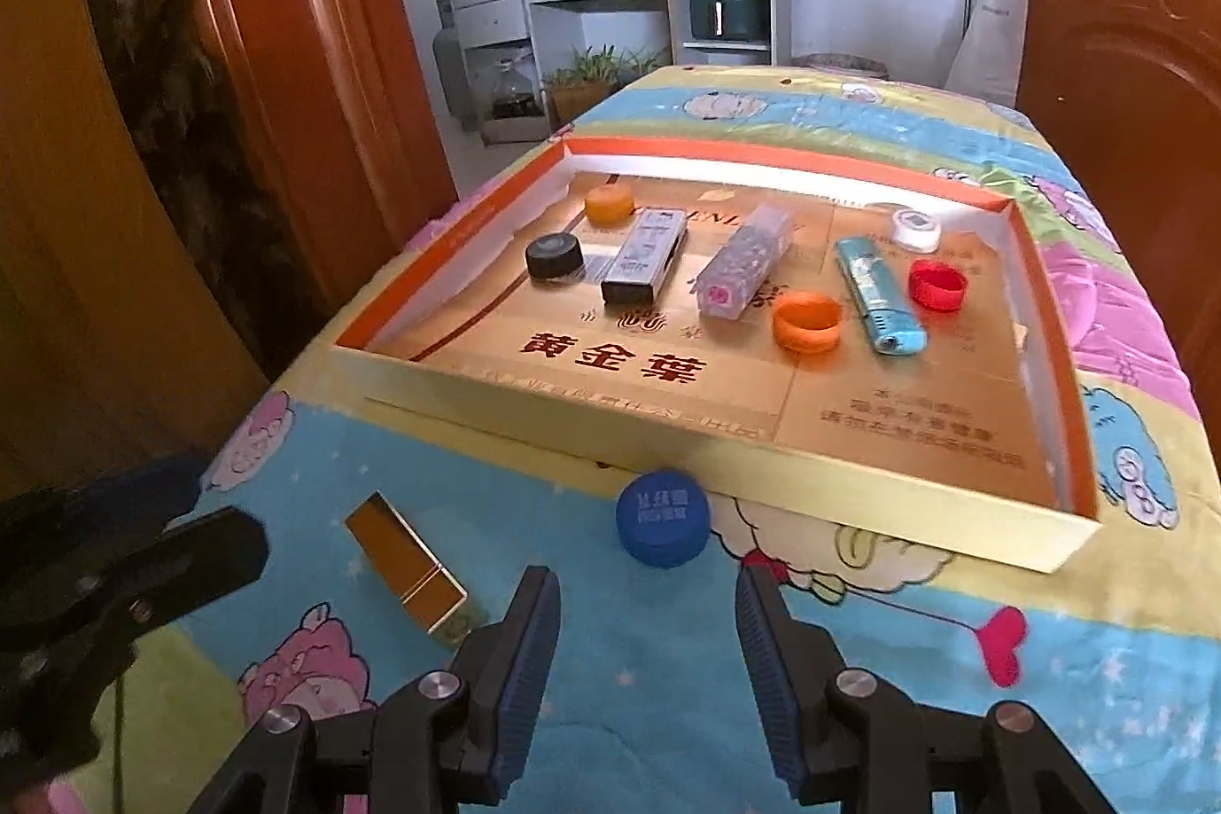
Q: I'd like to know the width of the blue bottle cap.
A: I'd estimate 2.9 centimeters.
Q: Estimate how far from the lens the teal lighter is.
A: I'd say 20.6 centimeters.
